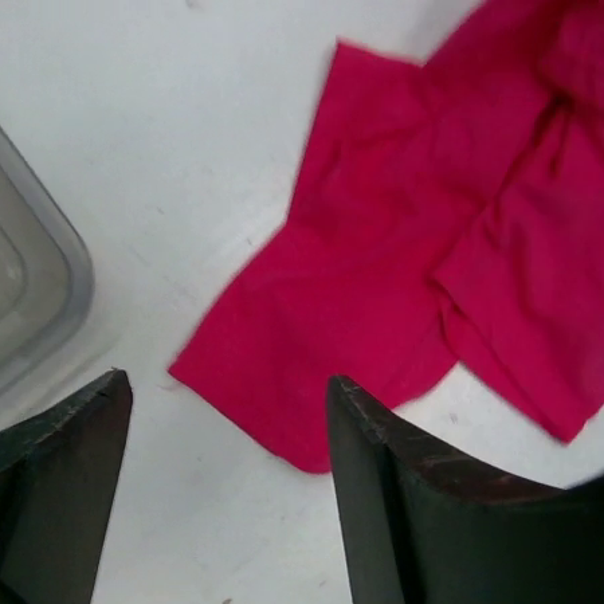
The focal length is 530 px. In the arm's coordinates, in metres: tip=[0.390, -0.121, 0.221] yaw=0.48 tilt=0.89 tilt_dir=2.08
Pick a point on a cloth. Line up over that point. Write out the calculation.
Cloth: at (486, 215)
Going straight down, the gripper lands at: (248, 353)
Gap right in the image ≈ 0.156 m
Gap up in the image ≈ 0.091 m
Image right, in the arm's axes = (cos(yaw), sin(yaw)) = (cos(0.48), sin(0.48)) = (0.887, 0.462)
Image up, in the arm's axes = (-sin(yaw), cos(yaw)) = (-0.462, 0.887)
Move = gap right · image right + gap up · image up = 0.156 · (0.887, 0.462) + 0.091 · (-0.462, 0.887) = (0.096, 0.153) m
Goal = tip + move = (0.390, -0.121) + (0.096, 0.153) = (0.486, 0.032) m
Distance to move = √(0.096² + 0.153²) = 0.181 m
Already lined up (within 0.02 m)? 0.181 ≥ 0.02, so no
